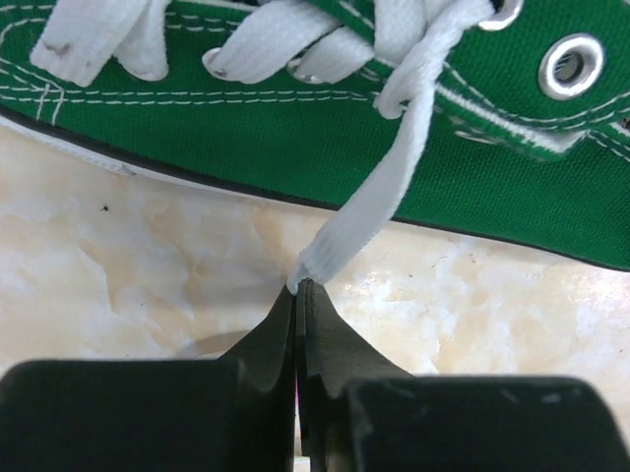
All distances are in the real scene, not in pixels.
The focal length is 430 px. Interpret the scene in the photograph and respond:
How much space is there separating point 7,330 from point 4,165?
0.062 meters

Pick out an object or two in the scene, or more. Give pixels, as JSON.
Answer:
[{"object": "white lace", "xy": [377, 188]}]

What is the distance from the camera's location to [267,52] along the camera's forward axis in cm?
7.0

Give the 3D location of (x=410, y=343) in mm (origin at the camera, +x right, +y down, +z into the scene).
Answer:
(37, 42, 165)

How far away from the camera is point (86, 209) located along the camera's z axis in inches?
5.36

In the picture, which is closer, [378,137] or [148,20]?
[148,20]

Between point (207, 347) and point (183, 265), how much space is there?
34 mm

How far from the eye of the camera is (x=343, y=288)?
0.154 meters

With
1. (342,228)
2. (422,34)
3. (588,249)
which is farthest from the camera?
(588,249)

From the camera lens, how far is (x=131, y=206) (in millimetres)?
137

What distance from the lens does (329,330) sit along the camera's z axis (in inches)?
3.97

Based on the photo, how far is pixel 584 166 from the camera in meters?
0.097

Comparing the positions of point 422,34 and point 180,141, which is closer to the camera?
point 422,34

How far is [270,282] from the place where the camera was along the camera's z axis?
0.494 ft

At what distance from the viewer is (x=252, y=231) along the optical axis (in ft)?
0.471

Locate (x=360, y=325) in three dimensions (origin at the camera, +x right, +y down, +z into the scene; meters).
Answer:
(0.017, 0.034, 0.160)

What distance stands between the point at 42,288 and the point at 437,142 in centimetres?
13.8

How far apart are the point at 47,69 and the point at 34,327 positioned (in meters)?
0.109
